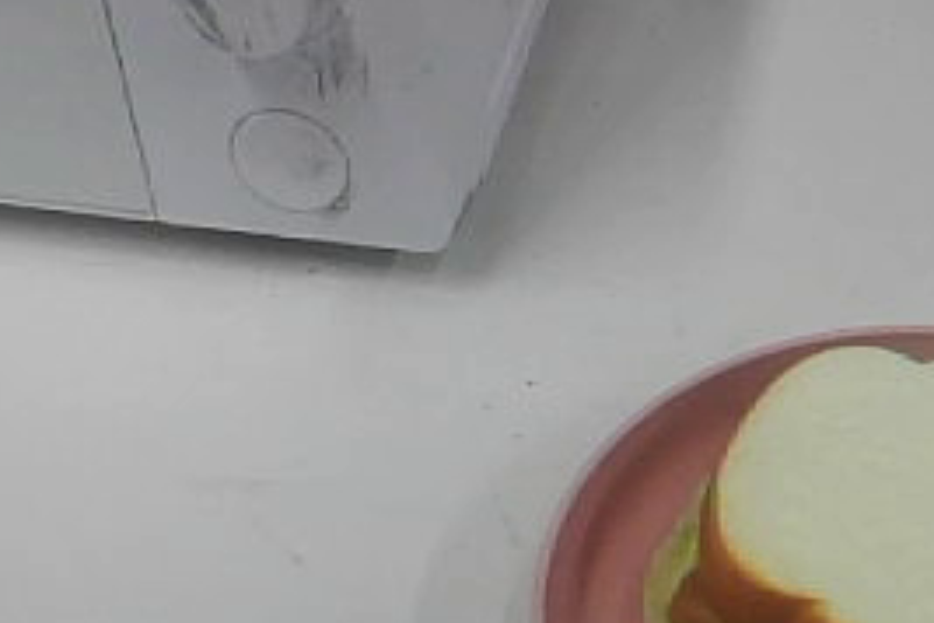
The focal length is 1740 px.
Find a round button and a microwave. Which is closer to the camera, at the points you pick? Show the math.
Round button: at (292, 162), depth ≈ 51.4 cm
Microwave: at (232, 12), depth ≈ 45.9 cm
Depths: 45.9 < 51.4
Closer: microwave
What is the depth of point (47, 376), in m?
0.52
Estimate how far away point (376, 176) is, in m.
0.51
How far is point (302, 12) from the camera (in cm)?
45.7
